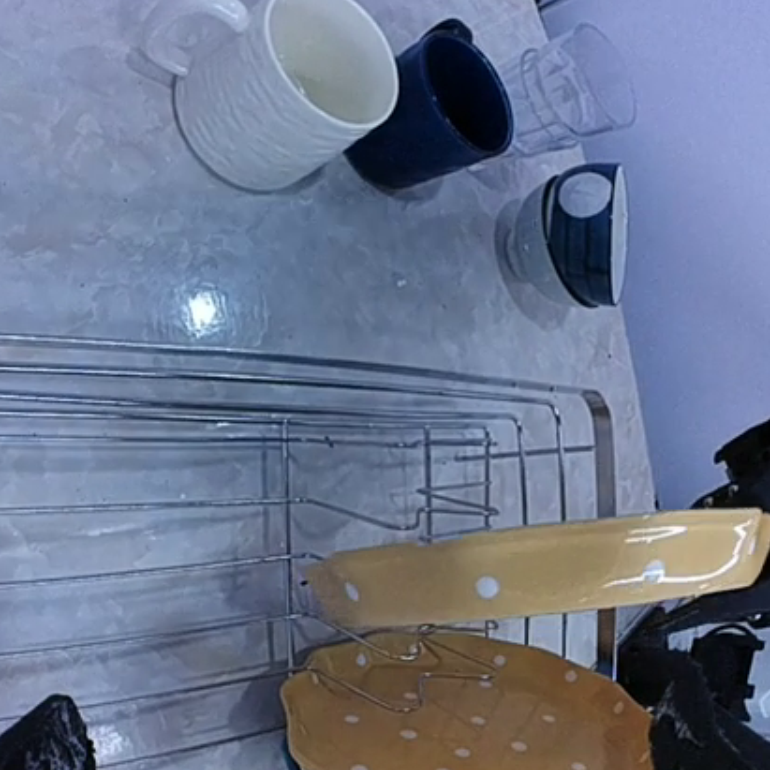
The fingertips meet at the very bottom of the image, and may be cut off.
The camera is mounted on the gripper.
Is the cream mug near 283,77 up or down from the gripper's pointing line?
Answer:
up
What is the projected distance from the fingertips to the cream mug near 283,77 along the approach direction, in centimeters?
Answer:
25.9
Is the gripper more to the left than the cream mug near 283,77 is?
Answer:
nope
